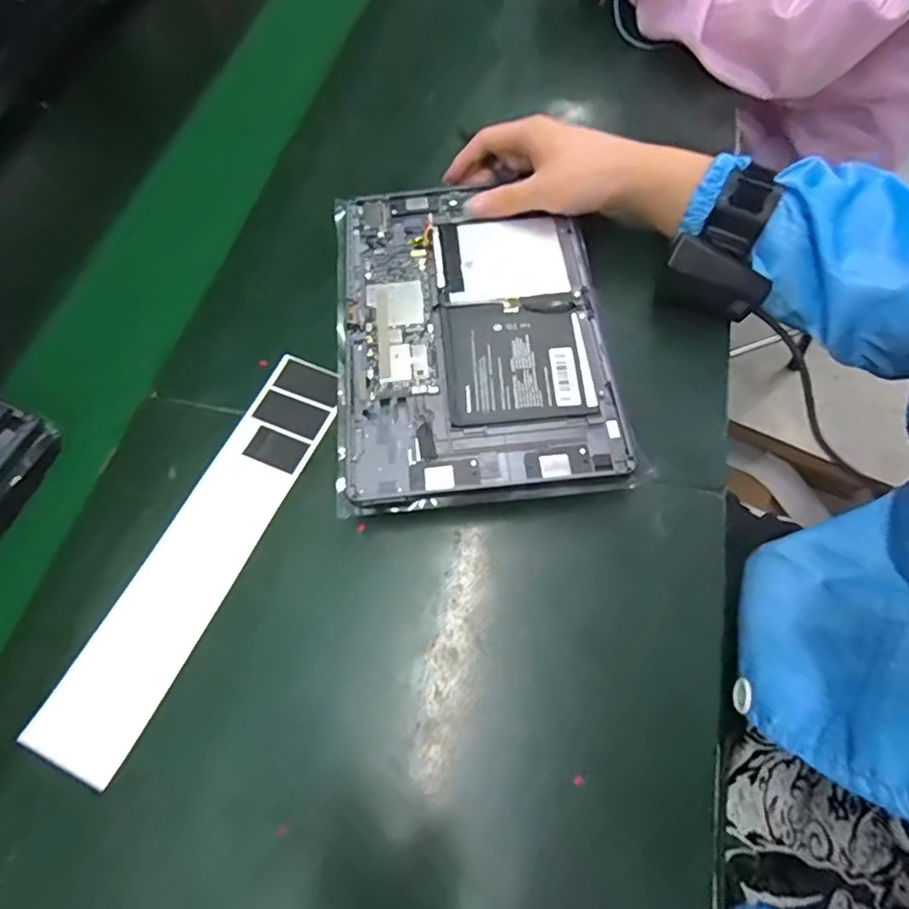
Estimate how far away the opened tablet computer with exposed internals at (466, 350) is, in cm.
38.2
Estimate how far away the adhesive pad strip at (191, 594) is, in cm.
35.2
